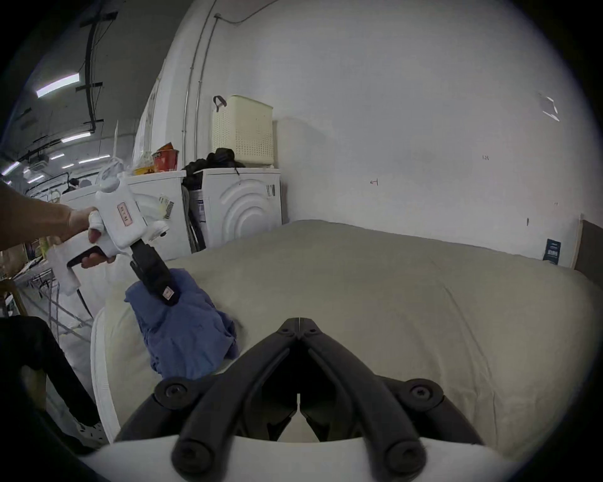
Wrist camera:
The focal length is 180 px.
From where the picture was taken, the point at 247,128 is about 0.93m away.
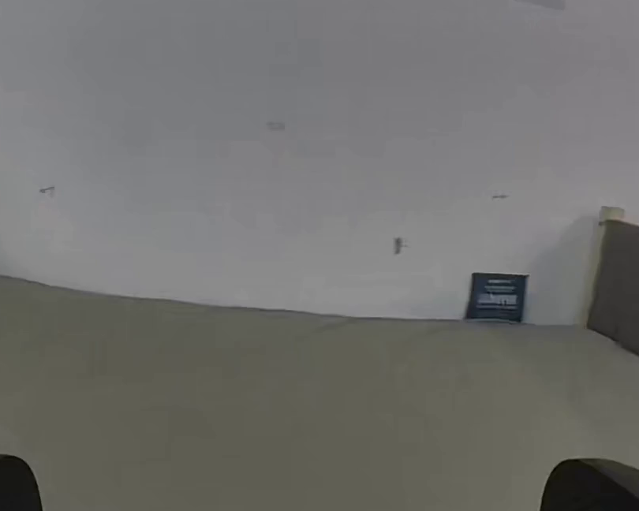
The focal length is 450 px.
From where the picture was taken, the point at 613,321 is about 0.99m away.
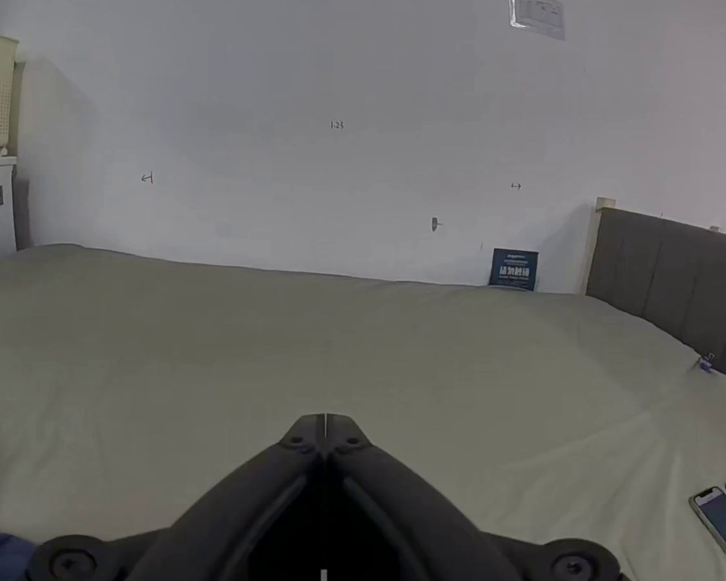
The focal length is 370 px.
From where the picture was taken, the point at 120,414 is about 0.38m away.
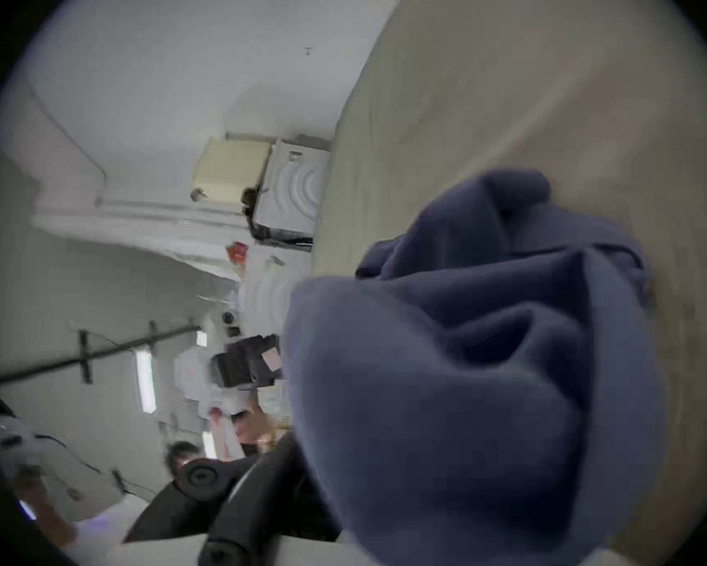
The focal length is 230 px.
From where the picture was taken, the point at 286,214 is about 1.18m away.
